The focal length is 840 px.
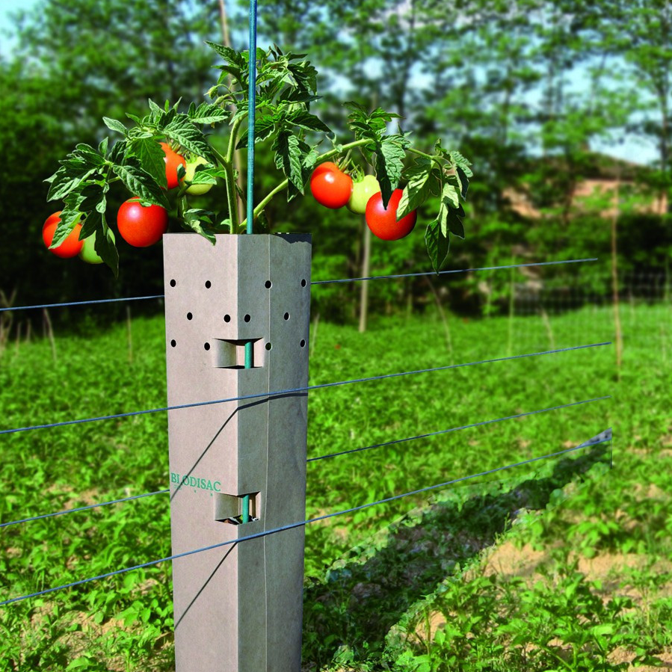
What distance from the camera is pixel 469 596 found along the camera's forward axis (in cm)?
294

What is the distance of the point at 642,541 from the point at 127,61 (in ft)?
45.8

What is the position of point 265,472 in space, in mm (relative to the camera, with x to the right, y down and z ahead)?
(-180, 349, 2145)

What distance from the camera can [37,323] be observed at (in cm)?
1319

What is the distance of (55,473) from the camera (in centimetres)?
439

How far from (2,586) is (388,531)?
4.89ft

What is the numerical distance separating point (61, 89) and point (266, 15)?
391 centimetres

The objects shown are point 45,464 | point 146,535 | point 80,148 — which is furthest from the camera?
point 45,464

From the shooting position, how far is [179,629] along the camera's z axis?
229cm

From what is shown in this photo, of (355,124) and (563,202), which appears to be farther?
(563,202)

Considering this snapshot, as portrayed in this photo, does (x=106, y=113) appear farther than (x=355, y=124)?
Yes

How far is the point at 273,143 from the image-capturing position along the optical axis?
2110 millimetres

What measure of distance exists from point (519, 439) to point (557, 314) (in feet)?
38.2

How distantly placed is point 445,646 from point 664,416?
11.6 feet

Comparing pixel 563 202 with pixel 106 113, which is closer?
pixel 106 113

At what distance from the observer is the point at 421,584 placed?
295 cm

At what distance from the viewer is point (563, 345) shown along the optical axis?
1127cm

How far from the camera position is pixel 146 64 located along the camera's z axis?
15.3m

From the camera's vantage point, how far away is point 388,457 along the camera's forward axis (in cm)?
455

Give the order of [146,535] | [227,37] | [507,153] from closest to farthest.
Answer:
[146,535] < [227,37] < [507,153]

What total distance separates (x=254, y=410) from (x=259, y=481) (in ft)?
0.63

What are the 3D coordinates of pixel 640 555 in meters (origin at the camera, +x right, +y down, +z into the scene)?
(1.36, 0.98, 3.72)

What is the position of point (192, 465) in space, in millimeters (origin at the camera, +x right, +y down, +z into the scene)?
(-372, 335, 2172)
